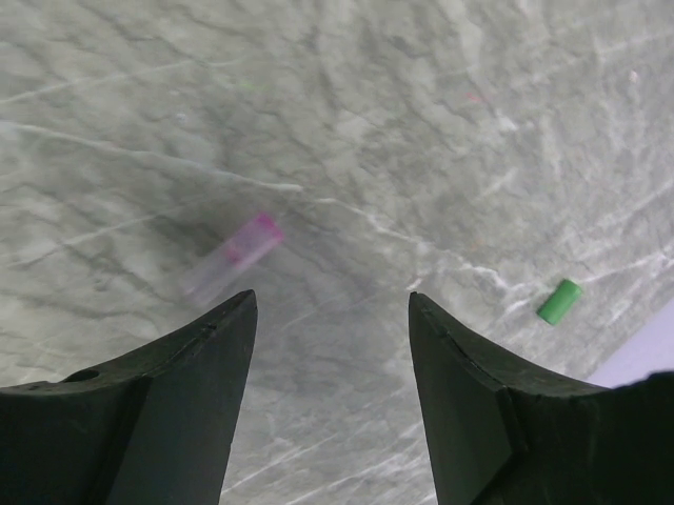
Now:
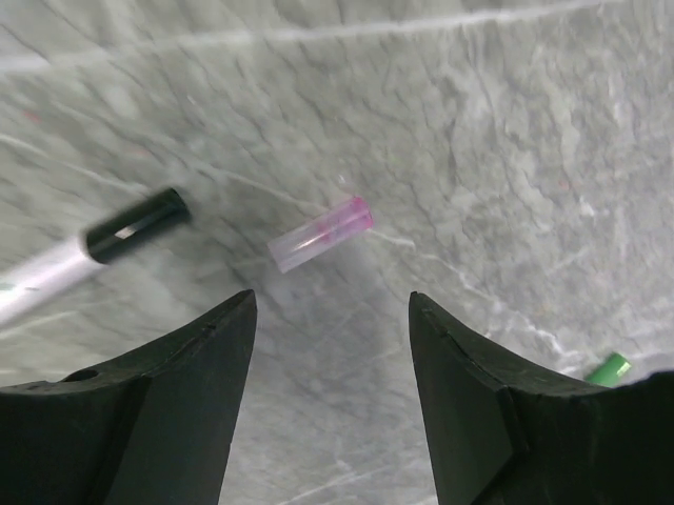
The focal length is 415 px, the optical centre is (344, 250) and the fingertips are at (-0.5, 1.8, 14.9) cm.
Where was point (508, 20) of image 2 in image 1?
out of view
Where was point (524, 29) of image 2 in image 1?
out of view
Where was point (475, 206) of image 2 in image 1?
[368, 134]
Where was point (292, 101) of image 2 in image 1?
[79, 18]
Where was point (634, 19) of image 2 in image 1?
out of view
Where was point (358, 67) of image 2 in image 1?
out of view
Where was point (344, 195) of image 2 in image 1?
[192, 137]
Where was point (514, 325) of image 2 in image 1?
[447, 266]
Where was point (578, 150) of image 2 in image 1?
[483, 53]
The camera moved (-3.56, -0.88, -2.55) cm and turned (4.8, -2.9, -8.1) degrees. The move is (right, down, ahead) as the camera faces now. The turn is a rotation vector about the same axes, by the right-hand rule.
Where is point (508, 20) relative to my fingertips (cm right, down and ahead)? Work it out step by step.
Same point in image 1: out of view, so can't triangulate
Depth by eye ~ 14.8 cm
Right of the camera = (x - centre x) * depth / focal length = (508 - 344) * 14.8 / 415 = 5.8 cm
Down from the camera = (y - centre y) * depth / focal length = (20 - 250) * 14.8 / 415 = -8.2 cm
From the fingertips = (right, down, depth) - fingertips = (5.8, -8.2, 14.8) - (-0.5, 1.8, 14.9) = (6.3, -10.0, -0.1) cm
Is that point where the fingertips would close? no
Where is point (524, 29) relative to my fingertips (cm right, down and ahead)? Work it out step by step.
Same point in image 1: out of view, so can't triangulate
Depth by eye ~ 15.2 cm
Right of the camera ~ 6.7 cm
Down from the camera ~ -8.2 cm
From the fingertips = (right, down, depth) - fingertips = (6.7, -8.2, 15.2) - (-0.5, 1.8, 14.9) = (7.2, -10.0, 0.3) cm
Is that point where the fingertips would close? no
